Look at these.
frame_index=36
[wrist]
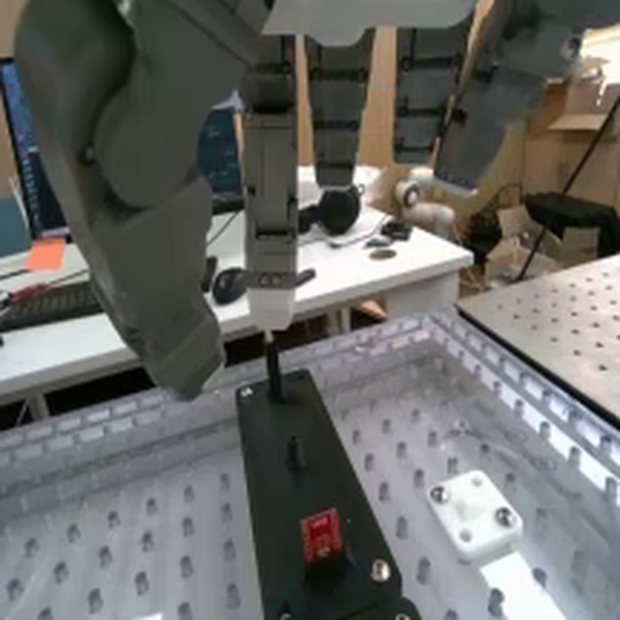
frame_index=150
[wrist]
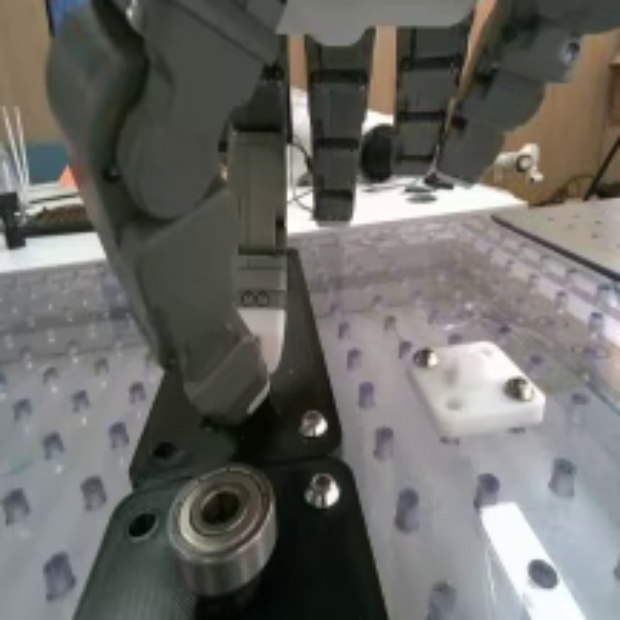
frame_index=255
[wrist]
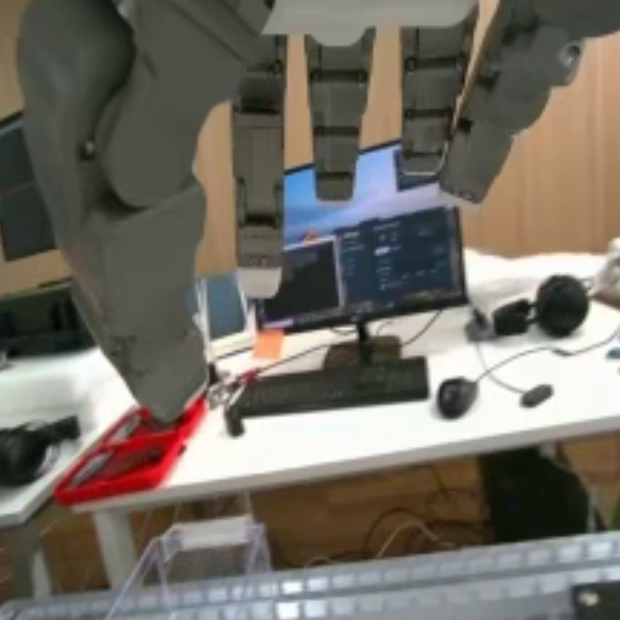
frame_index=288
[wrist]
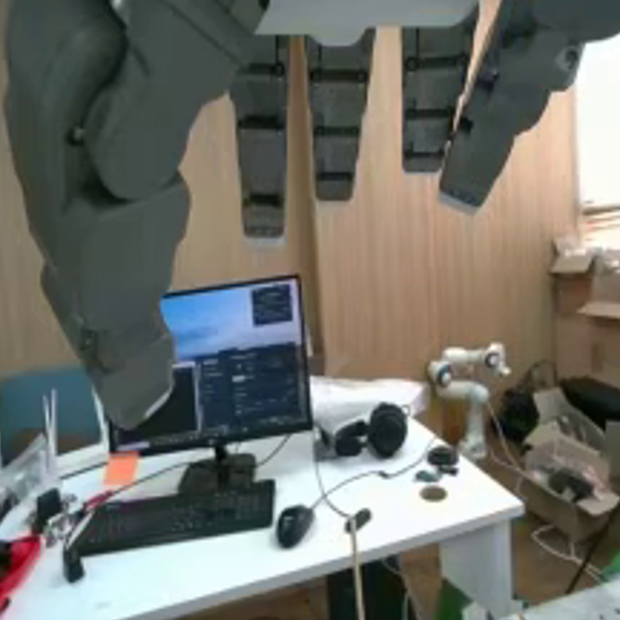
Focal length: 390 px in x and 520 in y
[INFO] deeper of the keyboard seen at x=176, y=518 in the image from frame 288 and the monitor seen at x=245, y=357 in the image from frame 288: monitor
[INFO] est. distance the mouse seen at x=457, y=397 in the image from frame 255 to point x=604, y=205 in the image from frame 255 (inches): 88.2
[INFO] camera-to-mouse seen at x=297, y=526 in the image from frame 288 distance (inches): 31.0
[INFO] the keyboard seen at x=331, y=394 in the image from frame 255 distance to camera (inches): 33.0
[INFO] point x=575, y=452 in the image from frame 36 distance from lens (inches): 9.9
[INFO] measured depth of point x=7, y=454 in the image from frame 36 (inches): 13.1
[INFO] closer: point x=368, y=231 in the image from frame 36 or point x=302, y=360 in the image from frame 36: point x=302, y=360 in the image from frame 36
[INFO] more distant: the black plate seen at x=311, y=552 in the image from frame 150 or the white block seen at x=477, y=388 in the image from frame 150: white block
